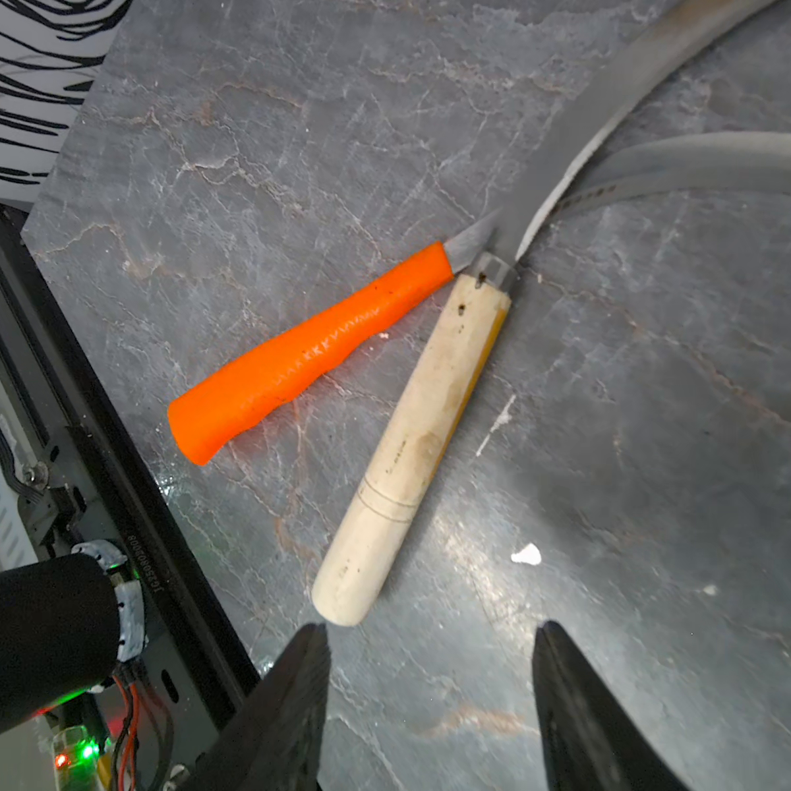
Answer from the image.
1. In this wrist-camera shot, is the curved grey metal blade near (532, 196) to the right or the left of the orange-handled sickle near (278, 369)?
right
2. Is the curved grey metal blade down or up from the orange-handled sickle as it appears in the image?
up
